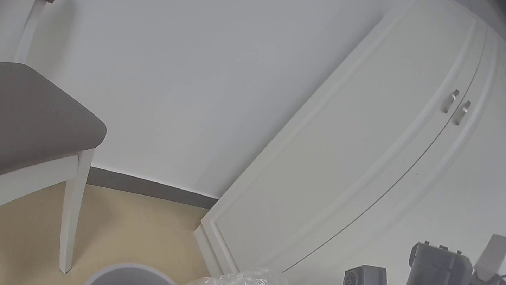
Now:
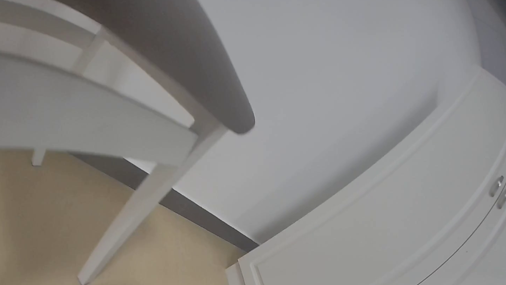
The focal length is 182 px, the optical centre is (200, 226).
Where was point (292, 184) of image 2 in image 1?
[237, 139]
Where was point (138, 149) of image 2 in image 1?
[37, 184]
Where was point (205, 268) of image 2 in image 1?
[172, 235]
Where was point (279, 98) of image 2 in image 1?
[192, 64]
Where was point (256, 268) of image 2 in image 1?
[215, 223]
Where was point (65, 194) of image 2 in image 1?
[35, 208]
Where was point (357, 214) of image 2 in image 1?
[293, 154]
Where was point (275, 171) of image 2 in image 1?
[215, 131]
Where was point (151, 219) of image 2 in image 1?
[112, 204]
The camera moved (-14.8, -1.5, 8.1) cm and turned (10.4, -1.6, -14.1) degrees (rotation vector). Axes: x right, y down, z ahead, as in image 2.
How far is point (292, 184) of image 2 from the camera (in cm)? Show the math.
Same point in image 1: (237, 139)
Lens distortion: too large to triangulate
Estimated depth: about 78.5 cm
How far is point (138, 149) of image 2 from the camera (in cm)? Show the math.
Same point in image 1: (37, 184)
Lens distortion: too large to triangulate
Estimated depth: about 12.4 cm
